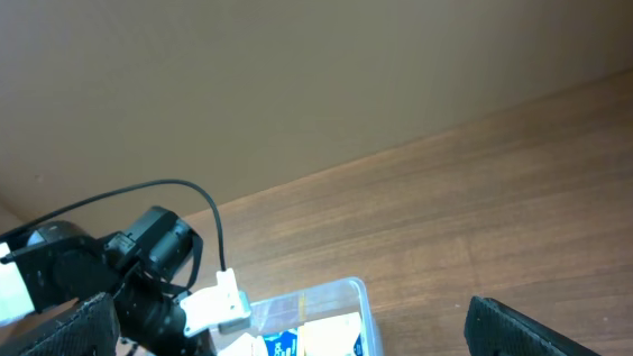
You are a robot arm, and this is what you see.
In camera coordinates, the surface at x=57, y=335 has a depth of 6.9 cm.
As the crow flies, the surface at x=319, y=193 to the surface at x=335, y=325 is 34.7 cm.
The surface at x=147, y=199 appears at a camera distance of 92.9 cm.
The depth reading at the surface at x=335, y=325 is 49.1 cm.
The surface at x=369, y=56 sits 68.7 cm from the camera.
